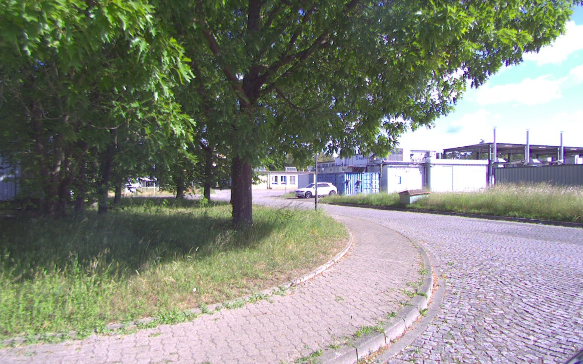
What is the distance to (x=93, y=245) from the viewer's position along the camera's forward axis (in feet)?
21.1

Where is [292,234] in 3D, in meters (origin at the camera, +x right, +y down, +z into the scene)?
(0.01, 1.02, 7.68)

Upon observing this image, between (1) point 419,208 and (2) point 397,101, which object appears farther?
(1) point 419,208

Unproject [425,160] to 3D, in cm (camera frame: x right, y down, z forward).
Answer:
(1605, -252, 4719)

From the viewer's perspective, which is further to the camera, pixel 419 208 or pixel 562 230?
pixel 419 208

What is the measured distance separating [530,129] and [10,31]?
227 feet

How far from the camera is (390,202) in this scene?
84.0ft

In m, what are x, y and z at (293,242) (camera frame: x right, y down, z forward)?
(0.03, 1.21, 7.87)

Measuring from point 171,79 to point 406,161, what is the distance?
4521cm

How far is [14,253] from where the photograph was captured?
206 inches

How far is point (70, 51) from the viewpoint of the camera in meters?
2.26

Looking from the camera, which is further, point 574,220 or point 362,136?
point 574,220

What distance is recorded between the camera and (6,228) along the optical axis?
8.86 meters

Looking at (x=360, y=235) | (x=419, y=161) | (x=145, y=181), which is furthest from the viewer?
(x=419, y=161)

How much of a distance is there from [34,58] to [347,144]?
629 cm

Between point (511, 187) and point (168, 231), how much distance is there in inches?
732

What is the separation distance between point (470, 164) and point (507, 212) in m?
34.1

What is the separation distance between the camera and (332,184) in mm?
41416

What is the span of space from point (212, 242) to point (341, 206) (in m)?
18.1

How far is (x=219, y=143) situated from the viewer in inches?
221

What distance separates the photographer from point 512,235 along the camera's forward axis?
11.4 m

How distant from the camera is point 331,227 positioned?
10.5 metres

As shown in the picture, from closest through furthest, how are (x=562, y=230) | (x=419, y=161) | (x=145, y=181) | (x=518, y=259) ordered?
(x=518, y=259), (x=562, y=230), (x=145, y=181), (x=419, y=161)
